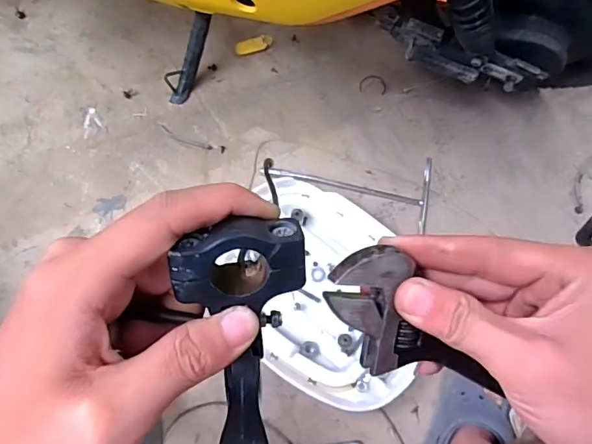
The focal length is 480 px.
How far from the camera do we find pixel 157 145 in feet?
2.711

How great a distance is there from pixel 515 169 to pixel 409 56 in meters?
0.291

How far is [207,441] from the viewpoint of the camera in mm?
662

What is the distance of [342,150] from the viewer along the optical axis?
828 millimetres

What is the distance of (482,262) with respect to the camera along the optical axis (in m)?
0.201

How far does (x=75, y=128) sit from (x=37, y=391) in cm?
77.1

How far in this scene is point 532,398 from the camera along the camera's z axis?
17.6cm

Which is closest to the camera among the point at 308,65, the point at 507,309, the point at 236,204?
the point at 236,204

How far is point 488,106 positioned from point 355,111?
0.244 meters

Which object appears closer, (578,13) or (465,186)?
(578,13)

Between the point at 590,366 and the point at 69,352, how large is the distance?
18.0cm

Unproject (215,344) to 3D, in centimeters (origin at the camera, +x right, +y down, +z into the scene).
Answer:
(-2.9, 4.5, 17.4)

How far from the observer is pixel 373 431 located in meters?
0.657

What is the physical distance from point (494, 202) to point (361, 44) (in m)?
0.387

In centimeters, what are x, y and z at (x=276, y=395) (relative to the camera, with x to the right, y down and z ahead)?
(-2.8, 24.7, 67.5)

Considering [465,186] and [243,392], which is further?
[465,186]

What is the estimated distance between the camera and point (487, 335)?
0.611 ft

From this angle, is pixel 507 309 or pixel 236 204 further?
pixel 507 309

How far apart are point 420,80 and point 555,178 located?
11.43 inches

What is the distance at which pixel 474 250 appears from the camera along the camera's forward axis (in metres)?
0.202

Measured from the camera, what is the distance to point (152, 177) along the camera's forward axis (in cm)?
80.3

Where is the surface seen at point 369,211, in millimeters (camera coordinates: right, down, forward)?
(120, -18, 783)

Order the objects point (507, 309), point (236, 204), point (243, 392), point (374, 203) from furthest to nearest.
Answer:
point (374, 203) → point (507, 309) → point (243, 392) → point (236, 204)
